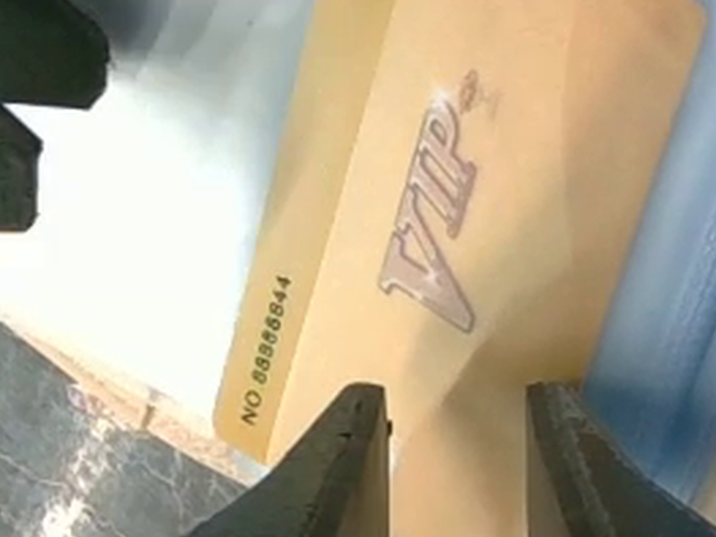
- How far into the scene is the spot at pixel (88, 333), counting from the camera?
[A] 0.208 meters
[B] 0.100 meters
[C] 0.048 meters
[D] 0.023 meters
- [A]
- Camera distance of the spot at pixel (251, 241)?
[A] 0.639 meters
[B] 0.338 meters
[C] 0.179 meters
[D] 1.207 meters
- [C]
- How far does the camera sit from the spot at pixel (284, 423)?
[A] 0.599 meters
[B] 0.177 meters
[C] 0.399 meters
[D] 0.266 meters
- [B]
- How far is the spot at pixel (616, 486) from me, looking through this camera?
[A] 0.102 meters
[B] 0.063 meters
[C] 0.166 meters
[D] 0.039 meters
- [A]
- Which has the lower depth value, the spot at pixel (409, 380) or the spot at pixel (573, 453)?
[A] the spot at pixel (409, 380)
[B] the spot at pixel (573, 453)
- [B]
- What's the camera's distance to the spot at pixel (295, 80)?
[A] 0.170 meters
[B] 0.084 meters
- [A]
